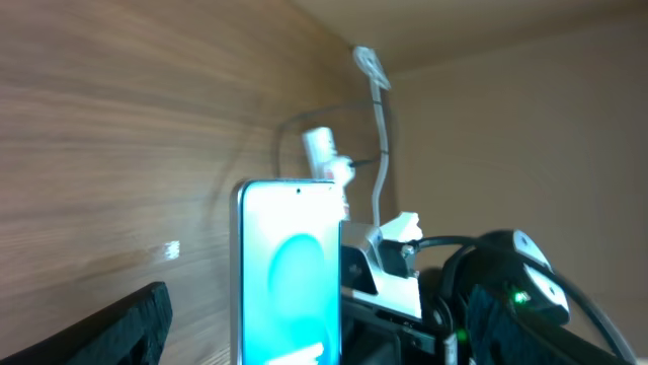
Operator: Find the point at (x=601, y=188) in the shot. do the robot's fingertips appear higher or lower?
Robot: lower
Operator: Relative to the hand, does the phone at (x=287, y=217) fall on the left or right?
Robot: left
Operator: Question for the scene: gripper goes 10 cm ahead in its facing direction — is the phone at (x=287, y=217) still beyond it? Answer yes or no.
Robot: no
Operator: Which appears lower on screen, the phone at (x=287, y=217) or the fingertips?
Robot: the fingertips
